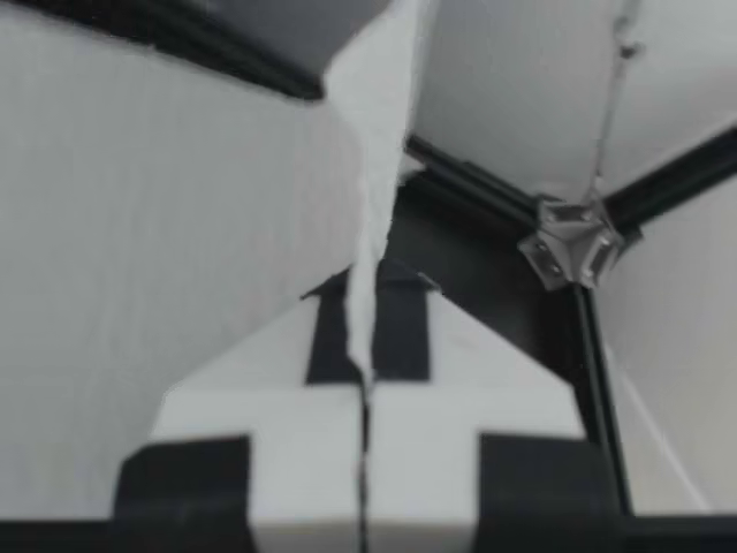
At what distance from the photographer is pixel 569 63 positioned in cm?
50.2

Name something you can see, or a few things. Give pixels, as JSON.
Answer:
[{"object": "sheet", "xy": [374, 149]}]

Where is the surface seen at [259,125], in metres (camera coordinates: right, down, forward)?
(-0.056, -0.086, 0.387)

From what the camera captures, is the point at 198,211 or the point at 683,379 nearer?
the point at 198,211

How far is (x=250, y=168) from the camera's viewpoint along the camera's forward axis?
1.207 ft

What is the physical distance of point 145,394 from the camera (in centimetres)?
27.6

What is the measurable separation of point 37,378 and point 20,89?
0.420 feet

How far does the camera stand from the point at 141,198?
0.318 meters

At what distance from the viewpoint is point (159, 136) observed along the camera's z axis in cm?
34.1

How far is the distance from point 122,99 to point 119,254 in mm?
83

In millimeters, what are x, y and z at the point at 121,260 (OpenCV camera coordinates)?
(-99, -11, 298)

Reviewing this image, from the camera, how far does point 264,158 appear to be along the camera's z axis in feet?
1.238

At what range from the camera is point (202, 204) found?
0.338m

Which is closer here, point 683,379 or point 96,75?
point 96,75

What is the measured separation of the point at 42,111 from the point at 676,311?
50.5cm

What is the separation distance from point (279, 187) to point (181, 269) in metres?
0.082

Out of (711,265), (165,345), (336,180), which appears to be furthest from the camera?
(711,265)

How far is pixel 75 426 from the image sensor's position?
25.3 centimetres
